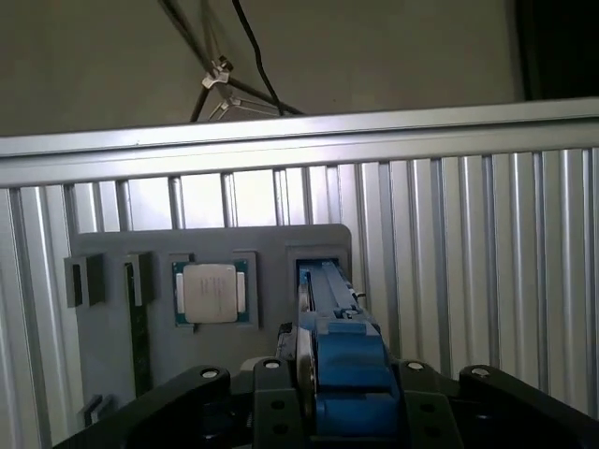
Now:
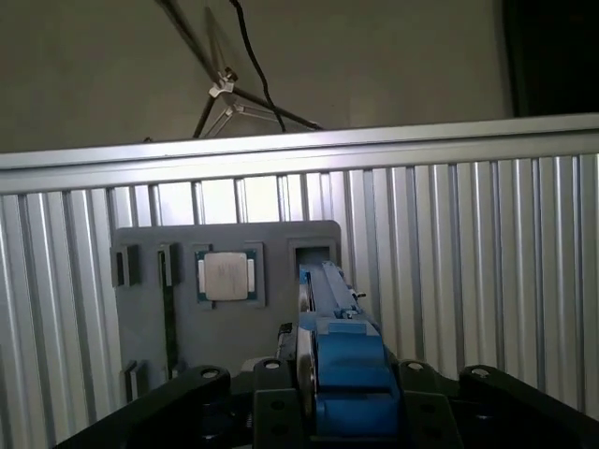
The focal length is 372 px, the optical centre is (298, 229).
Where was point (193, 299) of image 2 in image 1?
[170, 321]
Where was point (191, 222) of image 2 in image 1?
[168, 226]
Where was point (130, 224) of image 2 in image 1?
[94, 230]
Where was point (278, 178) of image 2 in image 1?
[275, 172]
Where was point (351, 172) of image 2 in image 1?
[364, 165]
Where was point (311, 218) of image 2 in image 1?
[315, 222]
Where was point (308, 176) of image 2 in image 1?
[311, 170]
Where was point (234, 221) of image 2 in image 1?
[221, 225]
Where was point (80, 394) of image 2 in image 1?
[33, 437]
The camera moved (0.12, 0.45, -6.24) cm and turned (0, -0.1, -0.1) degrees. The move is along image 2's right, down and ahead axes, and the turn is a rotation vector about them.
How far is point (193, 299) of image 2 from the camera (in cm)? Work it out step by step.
In image 1: (170, 321)
Lens distortion: small
With the camera's turn undone = (170, 321) rotated by (0, 0.1, 0.1) degrees = (171, 321)
Disparity in x = 171 - 193 = -22 px
Pixels from centre = 171 - 298 = -127 px
Depth = (focal length · move right - pixels from centre · move ahead) / disparity = (372 · 0.12 - (-127) · (-6.24)) / (-22) = (44.64 - 792.48) / (-22) = -747.84 / (-22) = 34.0 cm
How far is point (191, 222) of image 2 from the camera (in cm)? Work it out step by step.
In image 1: (168, 226)
Lens distortion: small
With the camera's turn undone = (168, 226) rotated by (0, 0.1, 0.1) degrees = (169, 226)
Disparity in x = 169 - 191 = -22 px
Pixels from centre = 169 - 298 = -129 px
Depth = (focal length · move right - pixels from centre · move ahead) / disparity = (372 · 0.12 - (-129) · (-6.24)) / (-22) = (44.64 - 804.96) / (-22) = -760.32 / (-22) = 34.6 cm
